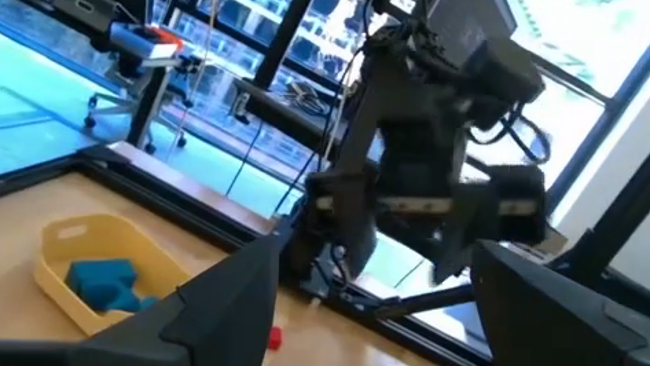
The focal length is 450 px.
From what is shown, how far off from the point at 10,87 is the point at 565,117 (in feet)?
12.315

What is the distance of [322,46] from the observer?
3.185 meters

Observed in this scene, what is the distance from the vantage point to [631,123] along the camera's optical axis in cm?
285.7

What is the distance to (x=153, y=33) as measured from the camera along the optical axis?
196.4 cm

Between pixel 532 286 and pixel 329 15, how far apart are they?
3276 millimetres

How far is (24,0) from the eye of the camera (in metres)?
1.744

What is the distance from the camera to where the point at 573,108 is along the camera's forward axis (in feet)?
10.487

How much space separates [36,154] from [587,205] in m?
3.365

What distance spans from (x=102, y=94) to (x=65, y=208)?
9.314 ft

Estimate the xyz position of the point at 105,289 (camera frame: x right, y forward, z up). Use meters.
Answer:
(-0.219, 0.447, -0.106)

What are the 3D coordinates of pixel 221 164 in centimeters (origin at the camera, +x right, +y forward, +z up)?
(-72.1, 314.3, 13.0)

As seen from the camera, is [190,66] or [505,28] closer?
[505,28]

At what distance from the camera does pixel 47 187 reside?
0.607m

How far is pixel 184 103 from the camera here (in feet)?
9.064

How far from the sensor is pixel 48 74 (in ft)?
10.506

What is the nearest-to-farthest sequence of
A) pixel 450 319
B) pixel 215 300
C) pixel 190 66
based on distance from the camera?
pixel 215 300, pixel 450 319, pixel 190 66

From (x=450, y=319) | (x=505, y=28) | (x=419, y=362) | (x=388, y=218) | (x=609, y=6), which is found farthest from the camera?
(x=609, y=6)

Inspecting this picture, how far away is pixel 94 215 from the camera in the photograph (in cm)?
50.6

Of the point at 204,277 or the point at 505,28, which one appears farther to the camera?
the point at 505,28

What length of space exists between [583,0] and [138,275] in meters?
3.473

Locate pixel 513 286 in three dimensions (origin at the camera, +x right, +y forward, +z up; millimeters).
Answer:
(36, 83, -20)

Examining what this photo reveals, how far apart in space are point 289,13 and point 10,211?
0.769 m

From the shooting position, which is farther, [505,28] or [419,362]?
[505,28]
